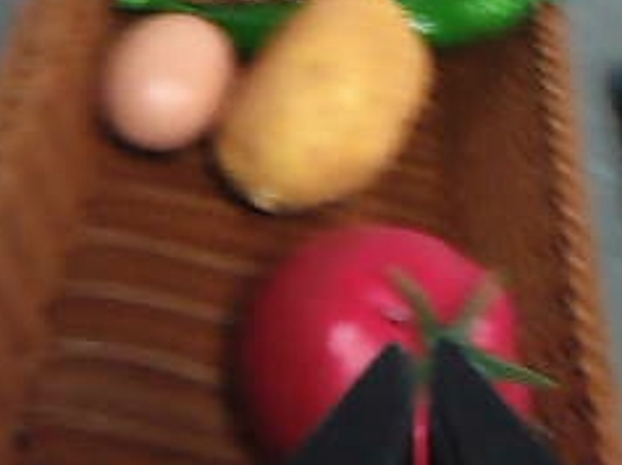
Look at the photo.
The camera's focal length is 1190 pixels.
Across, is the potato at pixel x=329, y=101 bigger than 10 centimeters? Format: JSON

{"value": false}

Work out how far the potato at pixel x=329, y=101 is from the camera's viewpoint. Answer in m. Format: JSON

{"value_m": 0.386}

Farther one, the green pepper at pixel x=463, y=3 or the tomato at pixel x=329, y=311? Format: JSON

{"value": "green pepper"}

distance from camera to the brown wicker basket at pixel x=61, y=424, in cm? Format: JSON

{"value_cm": 34.0}

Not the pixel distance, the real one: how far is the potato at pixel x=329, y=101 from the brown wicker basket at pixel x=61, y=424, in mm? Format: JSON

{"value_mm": 125}

